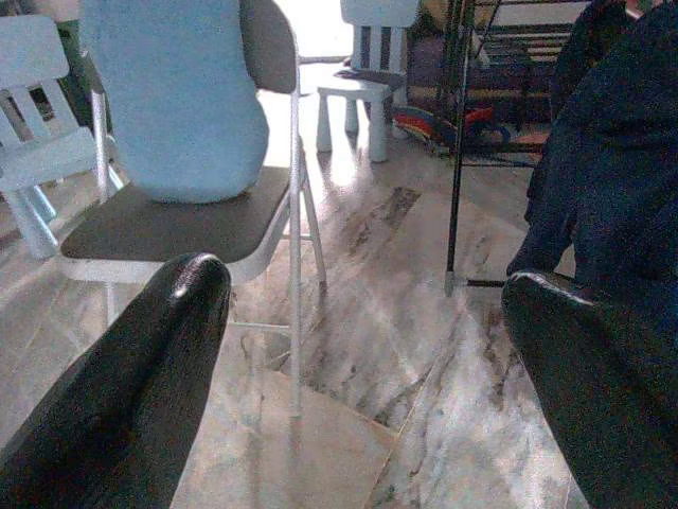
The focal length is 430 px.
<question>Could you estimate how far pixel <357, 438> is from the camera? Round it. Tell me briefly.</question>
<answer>Roughly 34 inches from the viewpoint.</answer>
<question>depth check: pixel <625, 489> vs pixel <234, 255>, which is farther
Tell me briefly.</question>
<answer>Pixel <234, 255> is further away.</answer>
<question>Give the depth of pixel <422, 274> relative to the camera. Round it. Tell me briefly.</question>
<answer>Around 48 inches.</answer>
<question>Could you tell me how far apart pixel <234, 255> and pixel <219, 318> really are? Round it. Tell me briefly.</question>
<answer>Roughly 24 inches in a straight line.</answer>
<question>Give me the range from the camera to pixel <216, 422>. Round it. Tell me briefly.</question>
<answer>Roughly 36 inches from the viewpoint.</answer>
